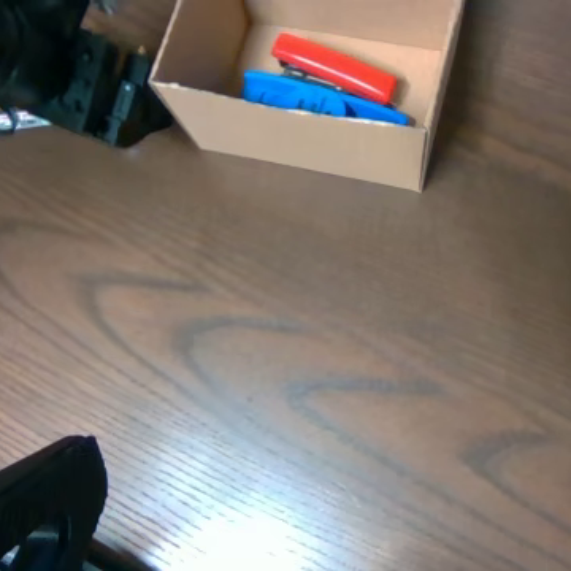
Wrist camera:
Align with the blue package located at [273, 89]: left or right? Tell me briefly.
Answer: Left, judging by the image.
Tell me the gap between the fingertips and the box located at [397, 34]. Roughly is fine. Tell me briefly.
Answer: Around 41 centimetres, I'd say.
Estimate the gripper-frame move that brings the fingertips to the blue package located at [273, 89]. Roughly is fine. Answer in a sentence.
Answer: It's 6 centimetres left, 4 centimetres up and 37 centimetres forward.
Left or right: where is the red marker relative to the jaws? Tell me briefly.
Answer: Left, that's it.
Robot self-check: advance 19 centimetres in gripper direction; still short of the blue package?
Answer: yes
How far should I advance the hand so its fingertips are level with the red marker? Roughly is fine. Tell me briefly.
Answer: Looks like 37 centimetres.
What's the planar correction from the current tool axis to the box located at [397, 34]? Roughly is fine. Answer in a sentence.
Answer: In the gripper's own frame, pointing the fingers straight at the box located at [397, 34] calls for a shift of 4 centimetres right and 8 centimetres up.
